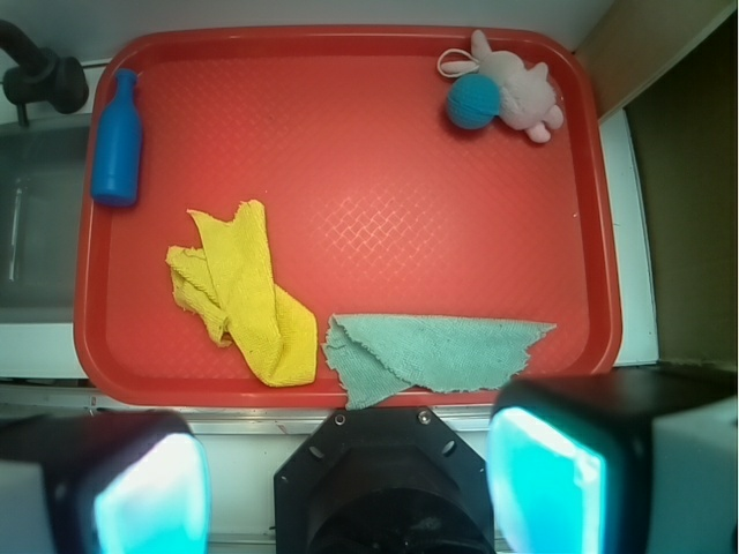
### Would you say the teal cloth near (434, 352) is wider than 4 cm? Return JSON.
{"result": true}

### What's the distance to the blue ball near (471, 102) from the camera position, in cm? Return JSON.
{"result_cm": 27.8}

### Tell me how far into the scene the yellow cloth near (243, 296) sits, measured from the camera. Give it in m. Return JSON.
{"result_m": 0.288}

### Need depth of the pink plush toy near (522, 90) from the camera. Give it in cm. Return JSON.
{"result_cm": 28.4}

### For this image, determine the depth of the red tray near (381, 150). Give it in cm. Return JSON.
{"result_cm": 31.0}

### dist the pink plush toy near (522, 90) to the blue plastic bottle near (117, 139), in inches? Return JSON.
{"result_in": 12.5}

